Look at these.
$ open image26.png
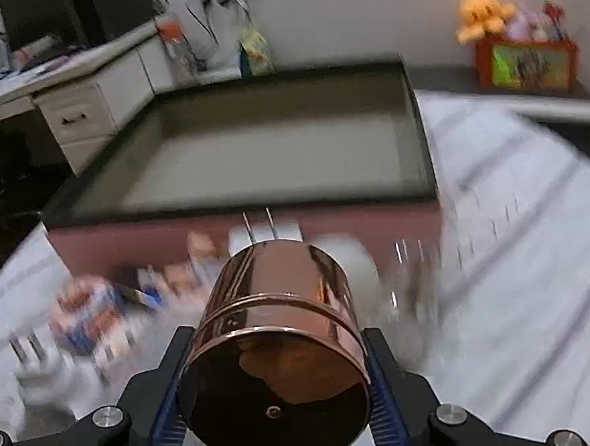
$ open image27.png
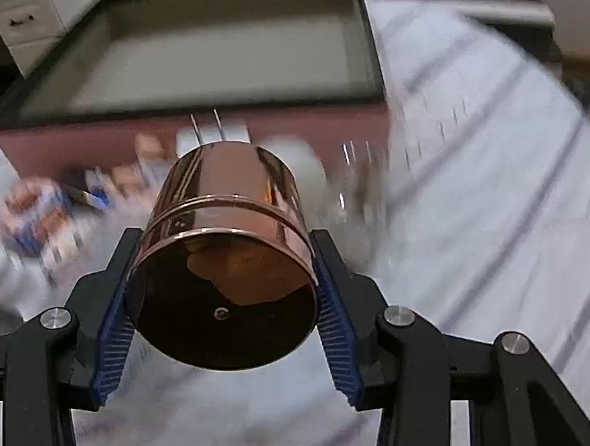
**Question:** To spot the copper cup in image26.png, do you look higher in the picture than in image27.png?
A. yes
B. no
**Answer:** B. no

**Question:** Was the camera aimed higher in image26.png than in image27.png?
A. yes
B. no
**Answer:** A. yes

